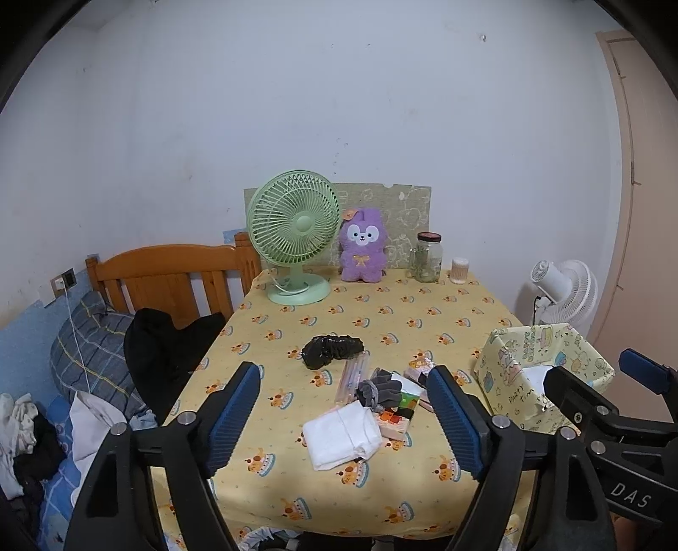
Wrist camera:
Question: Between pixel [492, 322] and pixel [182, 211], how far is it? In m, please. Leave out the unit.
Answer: 1.019

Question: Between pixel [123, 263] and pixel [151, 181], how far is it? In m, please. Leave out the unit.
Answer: 0.387

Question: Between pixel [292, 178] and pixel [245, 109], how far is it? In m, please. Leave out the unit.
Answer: 0.433

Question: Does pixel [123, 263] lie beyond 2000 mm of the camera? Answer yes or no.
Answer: no

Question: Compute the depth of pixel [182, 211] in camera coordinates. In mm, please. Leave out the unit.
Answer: 770

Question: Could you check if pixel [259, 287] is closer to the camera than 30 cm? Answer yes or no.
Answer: no

